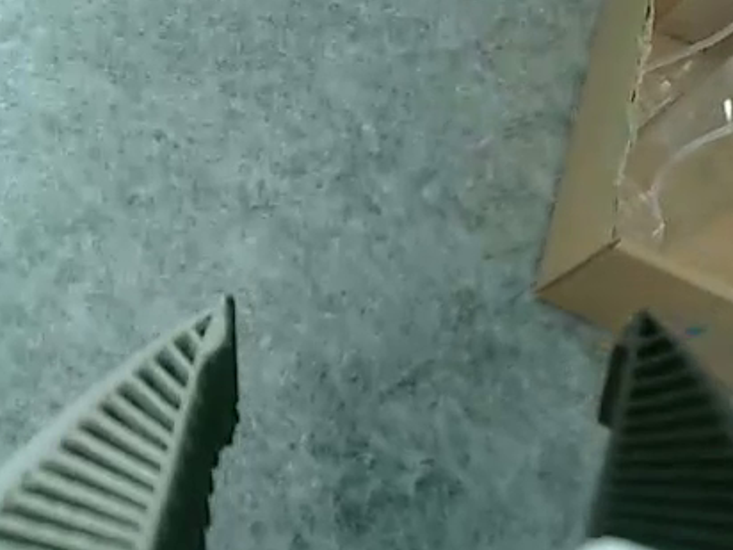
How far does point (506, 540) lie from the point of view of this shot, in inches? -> 9.4 in
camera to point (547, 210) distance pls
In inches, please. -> 10.9 in
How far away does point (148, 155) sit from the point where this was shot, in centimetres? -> 24.8 cm
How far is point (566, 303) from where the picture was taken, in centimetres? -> 26.4 cm
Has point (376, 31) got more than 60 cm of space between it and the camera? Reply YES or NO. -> NO
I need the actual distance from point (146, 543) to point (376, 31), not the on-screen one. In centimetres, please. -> 23.3 cm
